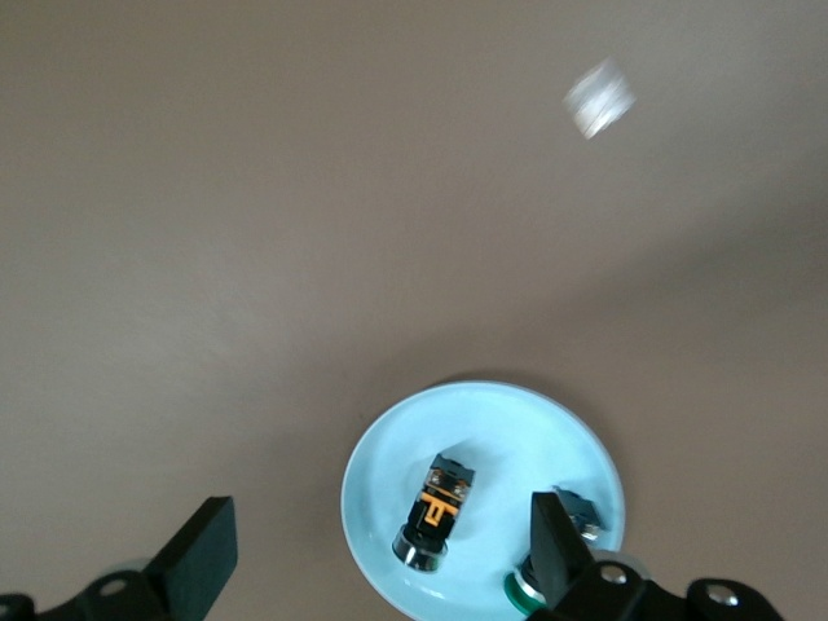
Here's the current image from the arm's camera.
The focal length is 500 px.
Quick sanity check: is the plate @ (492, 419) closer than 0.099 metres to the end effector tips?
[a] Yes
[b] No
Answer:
b
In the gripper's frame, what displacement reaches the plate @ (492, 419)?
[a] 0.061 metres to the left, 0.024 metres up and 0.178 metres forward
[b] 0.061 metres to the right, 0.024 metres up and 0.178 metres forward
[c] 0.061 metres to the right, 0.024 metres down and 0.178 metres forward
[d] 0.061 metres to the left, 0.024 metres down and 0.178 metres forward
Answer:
c
